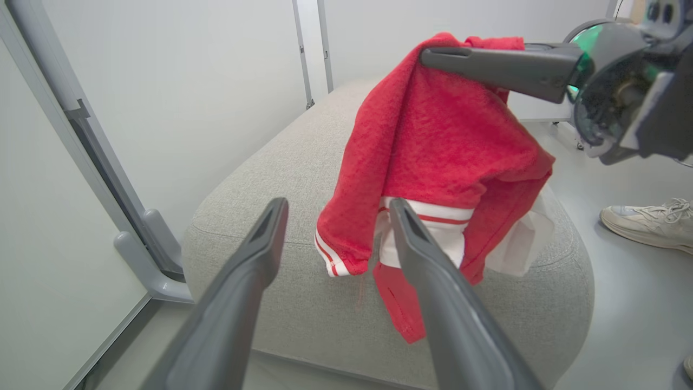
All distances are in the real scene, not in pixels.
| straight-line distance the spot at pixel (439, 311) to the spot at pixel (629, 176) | 134.2 cm |
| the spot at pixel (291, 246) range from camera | 32.8 cm |
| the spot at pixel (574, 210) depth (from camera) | 78.5 cm |
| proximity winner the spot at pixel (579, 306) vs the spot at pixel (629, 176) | The spot at pixel (579, 306) |
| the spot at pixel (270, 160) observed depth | 48.5 cm |
